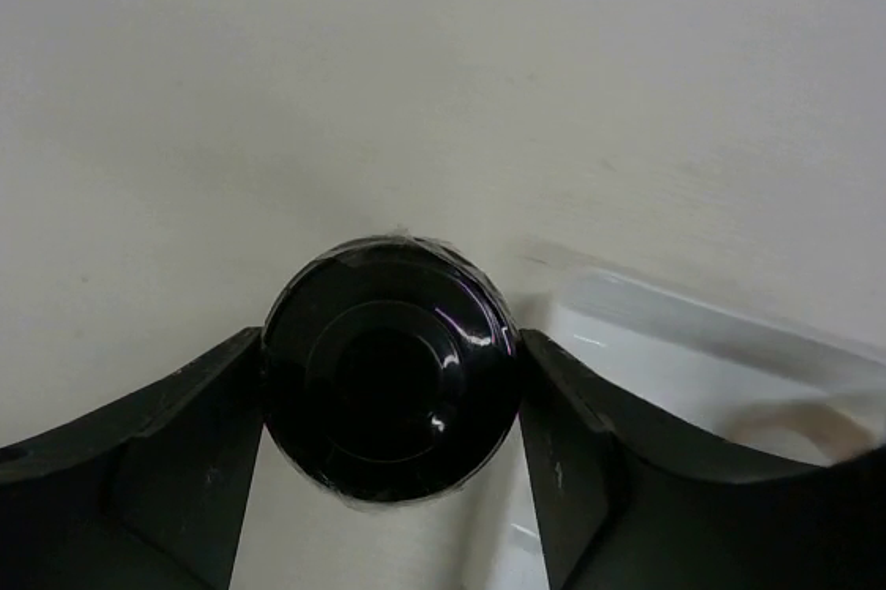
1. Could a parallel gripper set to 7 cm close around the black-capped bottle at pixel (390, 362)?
Yes.
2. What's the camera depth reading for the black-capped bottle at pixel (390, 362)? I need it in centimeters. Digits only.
11.8
